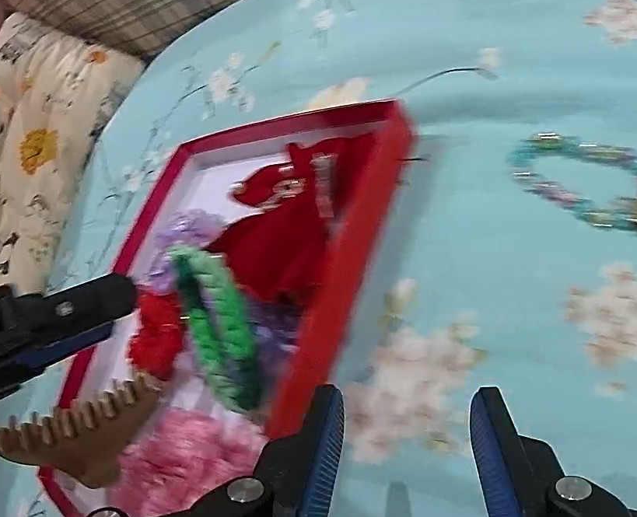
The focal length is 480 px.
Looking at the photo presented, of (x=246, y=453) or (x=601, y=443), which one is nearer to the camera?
(x=601, y=443)

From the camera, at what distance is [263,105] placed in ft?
1.16

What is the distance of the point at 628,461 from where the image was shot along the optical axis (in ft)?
0.42

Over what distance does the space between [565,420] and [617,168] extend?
11.8 cm

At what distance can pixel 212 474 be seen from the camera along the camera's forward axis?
0.18 m

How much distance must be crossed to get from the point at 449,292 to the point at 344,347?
54 mm

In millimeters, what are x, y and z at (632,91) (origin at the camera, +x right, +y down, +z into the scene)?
(153, -87, 192)

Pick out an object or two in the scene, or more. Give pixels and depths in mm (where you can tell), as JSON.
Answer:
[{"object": "red tray", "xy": [344, 256], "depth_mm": 215}, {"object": "beaded bracelet", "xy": [589, 191]}, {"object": "green braided band", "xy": [219, 330]}]

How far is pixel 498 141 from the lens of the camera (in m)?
0.23

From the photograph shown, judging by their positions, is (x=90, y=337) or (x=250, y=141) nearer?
(x=90, y=337)

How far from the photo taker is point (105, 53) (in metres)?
0.55

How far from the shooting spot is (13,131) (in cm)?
52.3

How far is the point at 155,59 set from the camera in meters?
0.58

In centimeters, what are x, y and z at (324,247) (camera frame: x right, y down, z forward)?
(0.3, -0.5, 21.4)

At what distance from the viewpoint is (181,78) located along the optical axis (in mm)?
455

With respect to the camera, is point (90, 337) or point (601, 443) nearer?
point (601, 443)

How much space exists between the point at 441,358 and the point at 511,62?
6.66 inches

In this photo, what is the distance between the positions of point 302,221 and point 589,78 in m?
0.17
